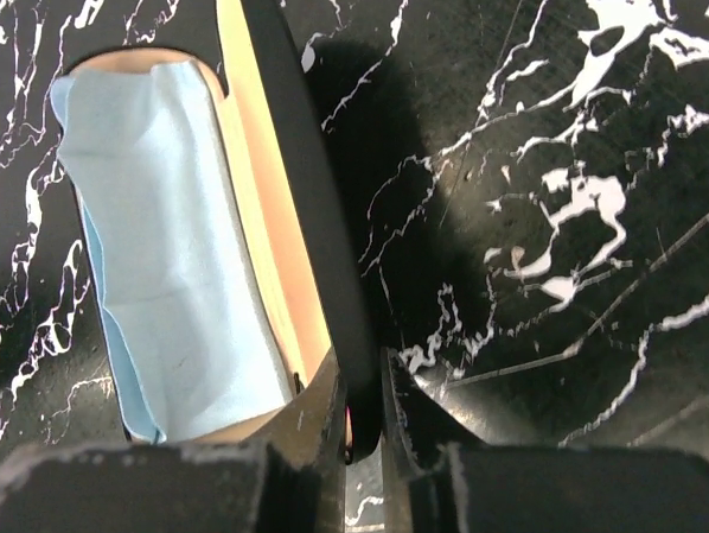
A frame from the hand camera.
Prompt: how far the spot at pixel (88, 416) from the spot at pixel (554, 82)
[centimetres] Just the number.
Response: 29.0

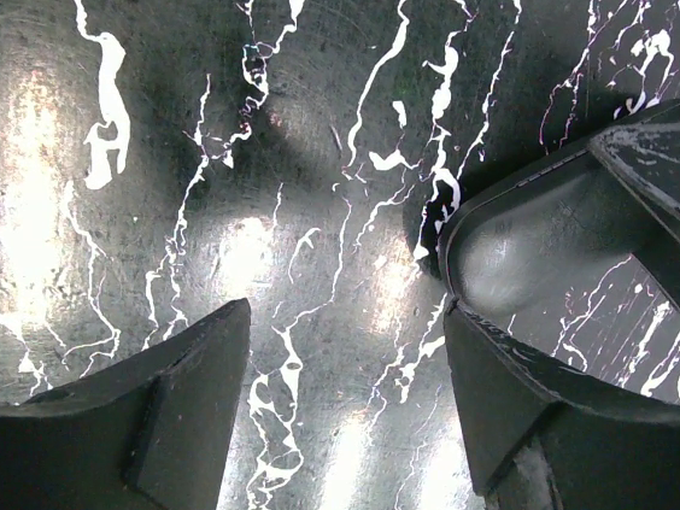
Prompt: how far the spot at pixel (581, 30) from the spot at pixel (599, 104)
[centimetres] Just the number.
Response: 3.9

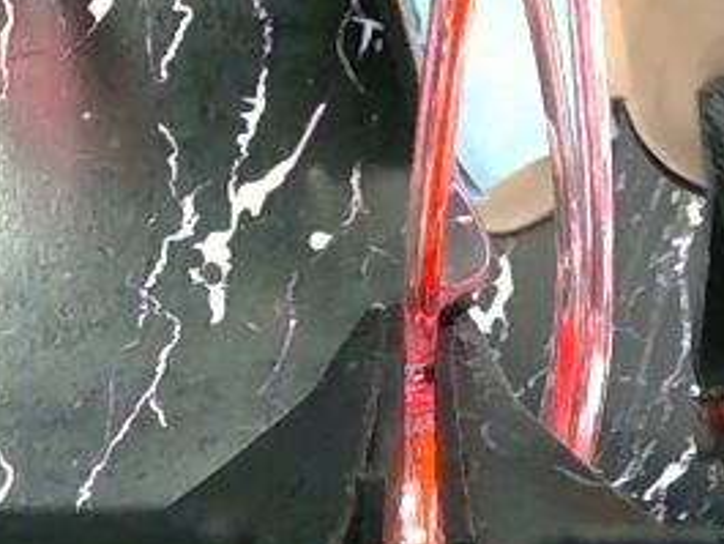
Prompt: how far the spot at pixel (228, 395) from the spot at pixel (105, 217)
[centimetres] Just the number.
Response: 6.8

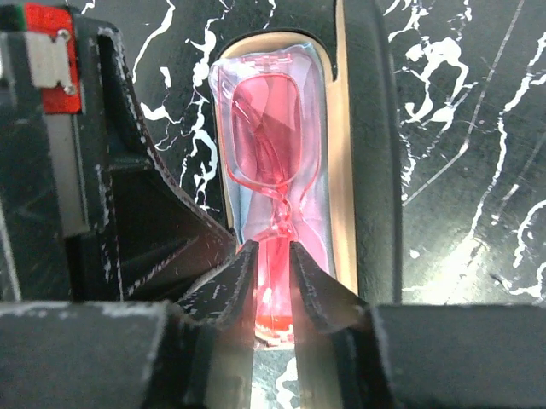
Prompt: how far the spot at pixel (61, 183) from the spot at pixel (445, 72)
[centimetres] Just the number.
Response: 17.1

